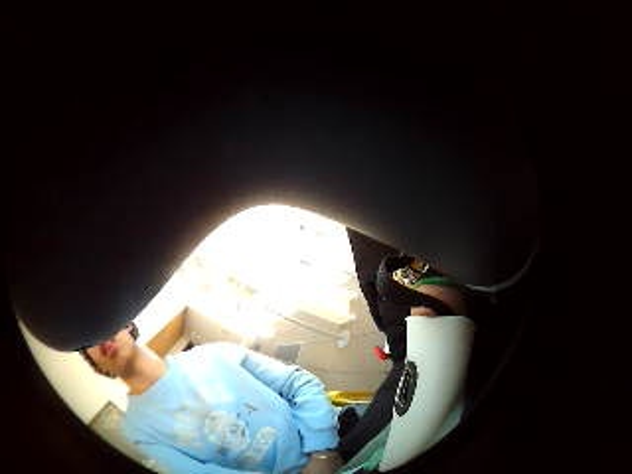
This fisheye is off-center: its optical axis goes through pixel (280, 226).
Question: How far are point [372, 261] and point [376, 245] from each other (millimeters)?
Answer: Around 45 millimetres

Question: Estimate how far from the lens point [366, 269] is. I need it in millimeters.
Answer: Around 376 millimetres

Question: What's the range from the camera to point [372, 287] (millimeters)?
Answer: Around 366 millimetres

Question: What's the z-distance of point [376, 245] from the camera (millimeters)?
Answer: Around 374 millimetres

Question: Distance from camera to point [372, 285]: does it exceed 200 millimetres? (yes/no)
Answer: Yes

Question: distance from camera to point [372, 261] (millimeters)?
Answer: Around 372 millimetres

